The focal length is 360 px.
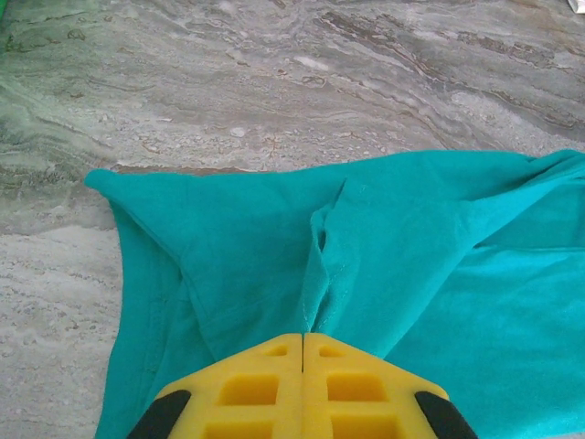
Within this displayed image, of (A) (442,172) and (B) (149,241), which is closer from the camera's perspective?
(B) (149,241)

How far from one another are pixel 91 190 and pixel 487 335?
0.825 feet

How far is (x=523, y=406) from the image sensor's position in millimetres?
185

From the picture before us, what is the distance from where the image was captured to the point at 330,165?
253 mm

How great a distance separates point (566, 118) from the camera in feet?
1.150

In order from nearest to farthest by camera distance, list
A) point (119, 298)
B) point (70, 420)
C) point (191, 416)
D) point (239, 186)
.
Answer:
point (191, 416) → point (70, 420) → point (119, 298) → point (239, 186)

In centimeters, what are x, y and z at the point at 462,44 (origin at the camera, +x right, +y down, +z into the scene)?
(18.4, -19.4, 39.3)

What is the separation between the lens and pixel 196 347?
0.175 m

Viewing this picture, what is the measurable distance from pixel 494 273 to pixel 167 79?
277 mm

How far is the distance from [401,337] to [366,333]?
2.4 centimetres

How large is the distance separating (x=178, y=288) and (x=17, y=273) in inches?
3.41

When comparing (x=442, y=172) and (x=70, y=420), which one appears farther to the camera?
(x=442, y=172)

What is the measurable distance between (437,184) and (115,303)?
0.220 metres

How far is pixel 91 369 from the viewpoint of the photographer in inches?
6.74

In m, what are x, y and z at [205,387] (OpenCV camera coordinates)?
(-0.017, 0.030, 0.065)

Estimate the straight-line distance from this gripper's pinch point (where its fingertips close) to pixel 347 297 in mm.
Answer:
101

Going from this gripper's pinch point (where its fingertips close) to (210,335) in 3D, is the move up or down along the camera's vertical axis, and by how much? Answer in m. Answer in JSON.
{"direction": "down", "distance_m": 0.022}

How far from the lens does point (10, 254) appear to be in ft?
0.634

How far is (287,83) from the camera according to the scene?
307 millimetres

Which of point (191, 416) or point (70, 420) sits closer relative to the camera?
point (191, 416)

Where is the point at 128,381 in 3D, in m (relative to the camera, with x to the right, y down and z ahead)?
(-0.079, 0.075, 0.166)

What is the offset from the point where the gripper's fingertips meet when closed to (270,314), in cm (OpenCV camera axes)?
(-1.5, 1.3, 9.0)

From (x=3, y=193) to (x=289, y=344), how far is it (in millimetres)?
220

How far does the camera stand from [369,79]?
0.330 metres

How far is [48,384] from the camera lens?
165 mm

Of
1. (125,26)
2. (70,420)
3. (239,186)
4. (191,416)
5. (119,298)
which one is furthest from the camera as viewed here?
(125,26)

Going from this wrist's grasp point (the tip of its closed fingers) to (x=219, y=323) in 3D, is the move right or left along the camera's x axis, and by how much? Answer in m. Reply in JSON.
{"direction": "left", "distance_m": 0.040}
